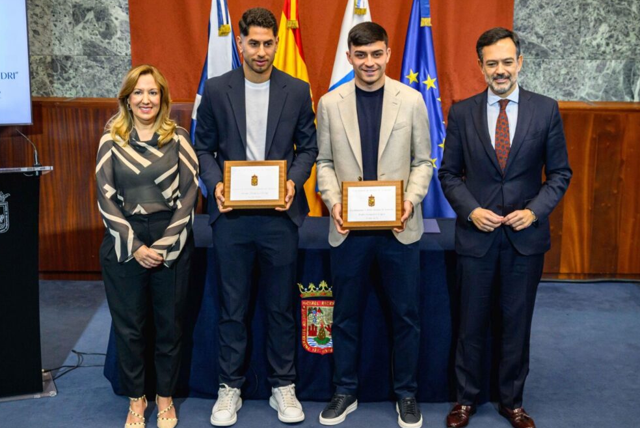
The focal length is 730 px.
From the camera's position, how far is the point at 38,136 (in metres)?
5.06

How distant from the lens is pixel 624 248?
519cm

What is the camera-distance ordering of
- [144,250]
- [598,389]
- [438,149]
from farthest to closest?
[438,149] → [598,389] → [144,250]

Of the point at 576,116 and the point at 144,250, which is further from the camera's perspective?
the point at 576,116

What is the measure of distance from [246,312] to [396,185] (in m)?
0.90

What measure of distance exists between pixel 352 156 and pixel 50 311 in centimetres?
265

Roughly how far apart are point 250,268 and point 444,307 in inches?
36.3

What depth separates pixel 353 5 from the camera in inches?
187

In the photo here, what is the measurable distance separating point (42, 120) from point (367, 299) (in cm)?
290

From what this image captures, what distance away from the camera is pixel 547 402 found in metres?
3.44

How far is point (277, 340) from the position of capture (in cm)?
326

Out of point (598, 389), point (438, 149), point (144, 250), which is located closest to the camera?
point (144, 250)

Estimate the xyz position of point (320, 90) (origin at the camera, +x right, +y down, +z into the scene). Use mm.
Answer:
(2, -862, 5131)

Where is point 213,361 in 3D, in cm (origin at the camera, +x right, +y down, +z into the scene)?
(-50, 70, 347)

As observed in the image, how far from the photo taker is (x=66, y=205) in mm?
5164

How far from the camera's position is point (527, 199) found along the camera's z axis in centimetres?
300

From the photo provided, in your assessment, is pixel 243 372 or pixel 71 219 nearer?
pixel 243 372

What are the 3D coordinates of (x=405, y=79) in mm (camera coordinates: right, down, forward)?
(565, -884, 4828)

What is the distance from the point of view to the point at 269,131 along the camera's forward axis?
10.0ft

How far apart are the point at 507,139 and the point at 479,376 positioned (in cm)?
106

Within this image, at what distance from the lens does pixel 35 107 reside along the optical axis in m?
5.04

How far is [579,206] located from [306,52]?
219cm
